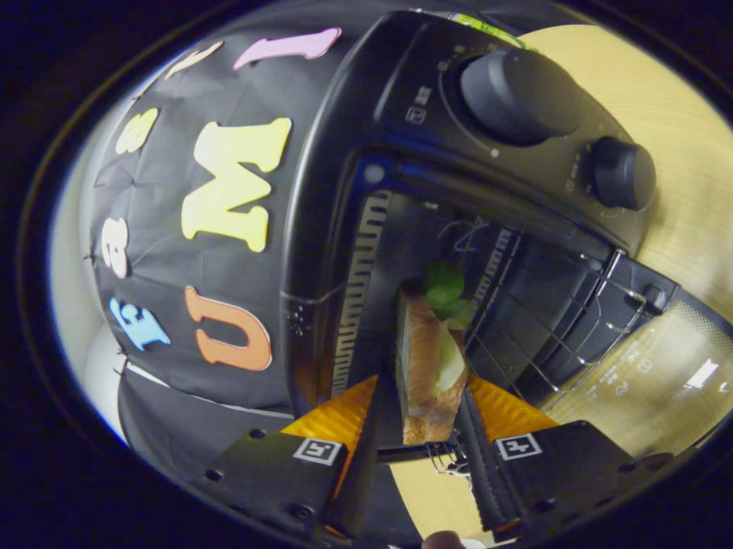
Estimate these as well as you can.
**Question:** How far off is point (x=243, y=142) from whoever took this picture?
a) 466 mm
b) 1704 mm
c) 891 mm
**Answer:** a

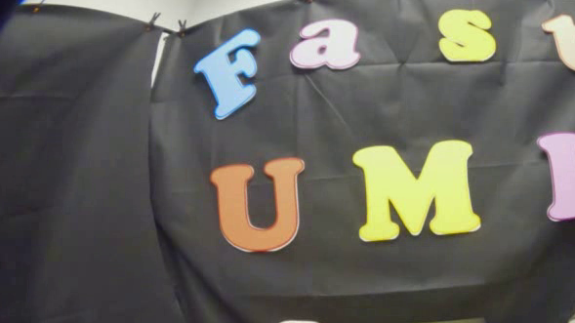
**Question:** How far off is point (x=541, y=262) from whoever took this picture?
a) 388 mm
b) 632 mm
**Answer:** b

